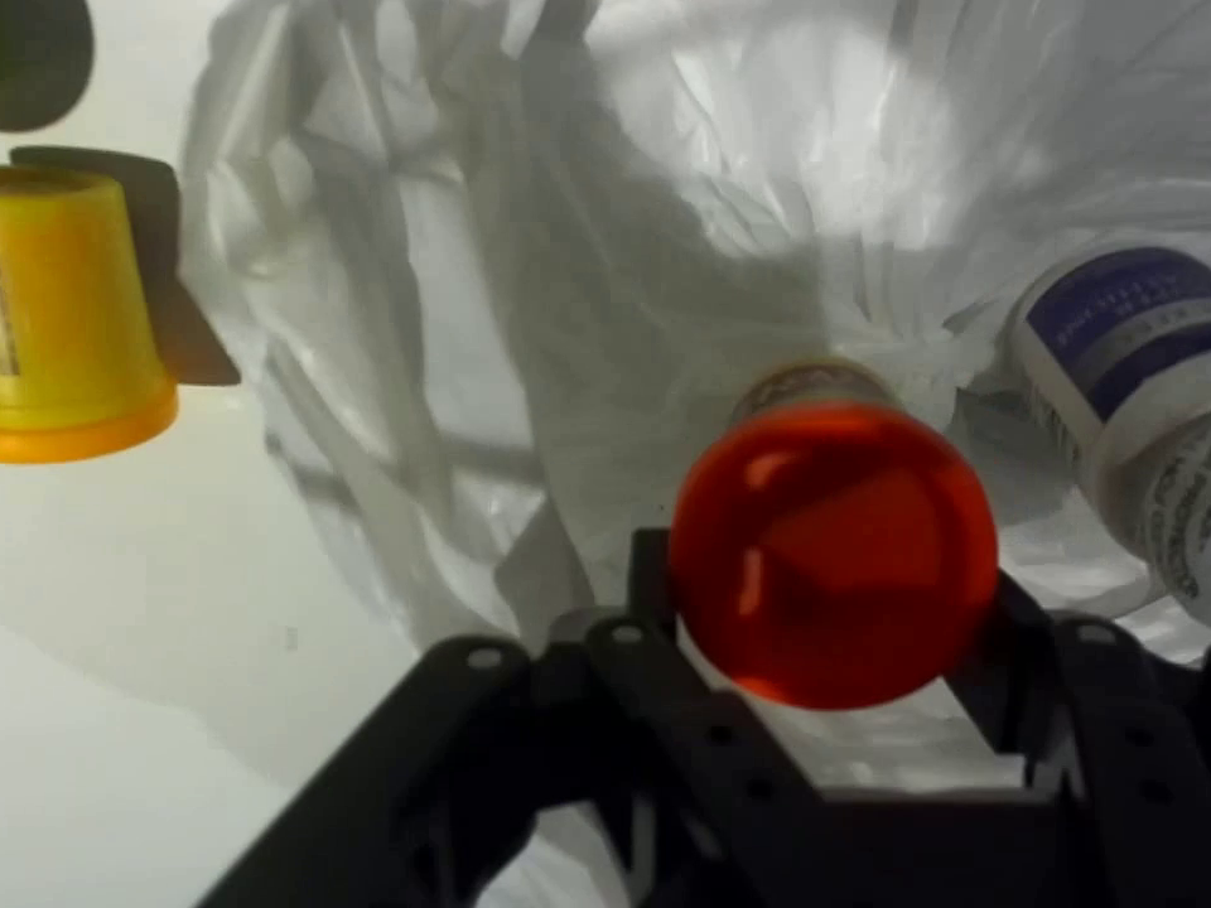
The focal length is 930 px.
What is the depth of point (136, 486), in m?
0.270
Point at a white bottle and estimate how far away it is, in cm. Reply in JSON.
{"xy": [1199, 410], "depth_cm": 15.2}
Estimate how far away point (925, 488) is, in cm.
14.0
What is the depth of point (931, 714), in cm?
23.2
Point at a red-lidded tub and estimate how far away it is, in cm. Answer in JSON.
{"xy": [833, 555], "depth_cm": 14.3}
